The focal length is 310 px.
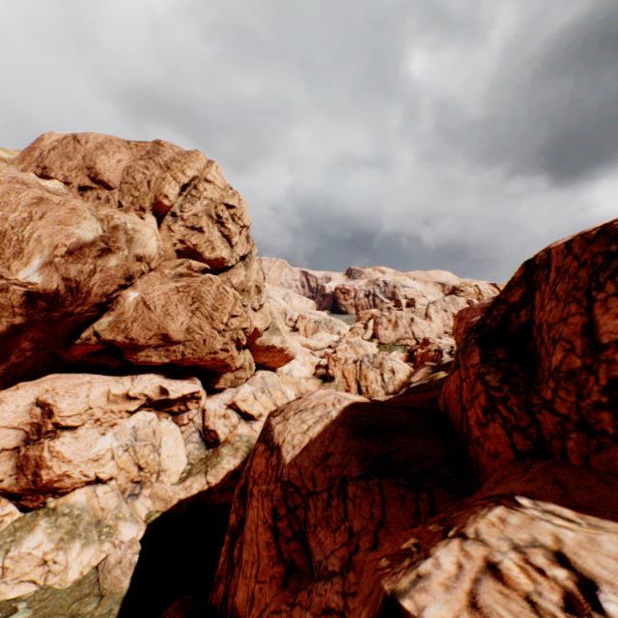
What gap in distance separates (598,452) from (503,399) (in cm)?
276

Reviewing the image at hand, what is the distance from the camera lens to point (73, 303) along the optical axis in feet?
70.1

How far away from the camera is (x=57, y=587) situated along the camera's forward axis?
1902 centimetres

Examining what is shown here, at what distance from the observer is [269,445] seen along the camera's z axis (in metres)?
14.9

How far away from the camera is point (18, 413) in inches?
823

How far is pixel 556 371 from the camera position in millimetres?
7312

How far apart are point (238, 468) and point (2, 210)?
25.6 meters

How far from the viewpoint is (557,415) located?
23.0 feet

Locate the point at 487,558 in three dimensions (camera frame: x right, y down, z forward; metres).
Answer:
(2.63, 3.68, 4.55)

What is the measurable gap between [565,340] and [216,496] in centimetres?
2888

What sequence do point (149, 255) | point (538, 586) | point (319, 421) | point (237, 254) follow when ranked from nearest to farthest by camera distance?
1. point (538, 586)
2. point (319, 421)
3. point (149, 255)
4. point (237, 254)

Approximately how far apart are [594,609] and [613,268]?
645cm

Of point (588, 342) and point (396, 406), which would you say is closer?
point (588, 342)

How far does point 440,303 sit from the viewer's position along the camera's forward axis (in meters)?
61.9

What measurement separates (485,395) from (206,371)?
31.8m

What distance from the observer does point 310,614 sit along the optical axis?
865 cm

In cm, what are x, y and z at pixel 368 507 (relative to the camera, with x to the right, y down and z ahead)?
(185, 618, 962)

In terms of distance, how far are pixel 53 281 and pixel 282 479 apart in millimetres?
18044

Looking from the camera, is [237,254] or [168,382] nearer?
[168,382]

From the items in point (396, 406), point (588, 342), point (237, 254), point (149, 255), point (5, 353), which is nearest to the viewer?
point (588, 342)

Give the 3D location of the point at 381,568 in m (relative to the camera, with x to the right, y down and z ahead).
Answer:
(1.23, 4.39, 5.23)

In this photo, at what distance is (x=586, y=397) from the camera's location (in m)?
6.58

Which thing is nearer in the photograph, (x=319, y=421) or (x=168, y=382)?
(x=319, y=421)
